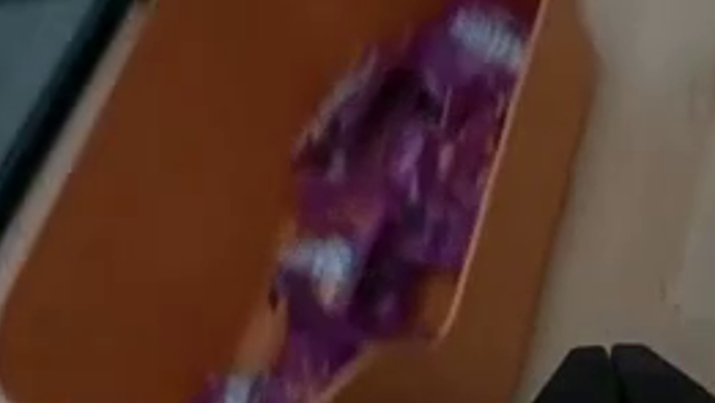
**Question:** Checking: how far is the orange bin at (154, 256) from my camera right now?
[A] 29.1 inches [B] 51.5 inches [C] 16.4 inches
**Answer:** [C]

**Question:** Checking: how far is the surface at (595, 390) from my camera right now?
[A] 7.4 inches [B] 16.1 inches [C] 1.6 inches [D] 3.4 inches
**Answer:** [D]

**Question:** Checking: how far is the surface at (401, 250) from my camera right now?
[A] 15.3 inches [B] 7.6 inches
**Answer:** [A]

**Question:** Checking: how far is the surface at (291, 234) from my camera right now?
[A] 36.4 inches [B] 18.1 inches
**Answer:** [B]

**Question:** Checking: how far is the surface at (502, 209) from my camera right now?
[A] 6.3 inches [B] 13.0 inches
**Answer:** [B]

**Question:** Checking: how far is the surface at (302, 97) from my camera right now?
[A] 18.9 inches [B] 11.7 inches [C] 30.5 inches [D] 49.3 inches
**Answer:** [A]

